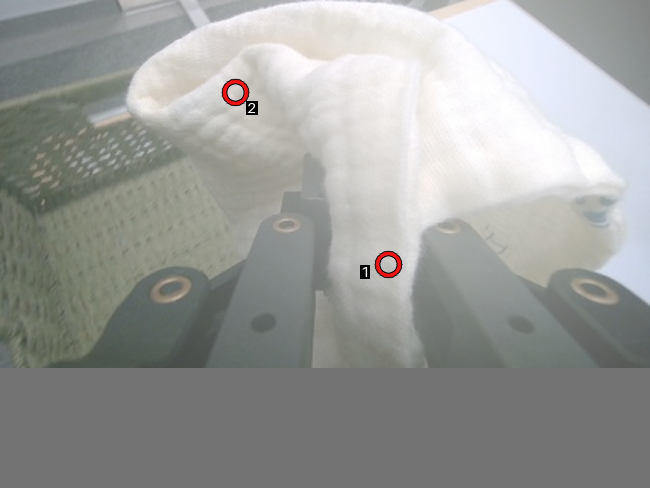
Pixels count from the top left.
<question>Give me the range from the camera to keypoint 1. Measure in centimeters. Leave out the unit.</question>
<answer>7.1</answer>
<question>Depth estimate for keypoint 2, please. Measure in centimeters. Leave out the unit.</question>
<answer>10.4</answer>
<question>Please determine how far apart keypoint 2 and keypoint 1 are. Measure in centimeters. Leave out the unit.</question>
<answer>7.0</answer>
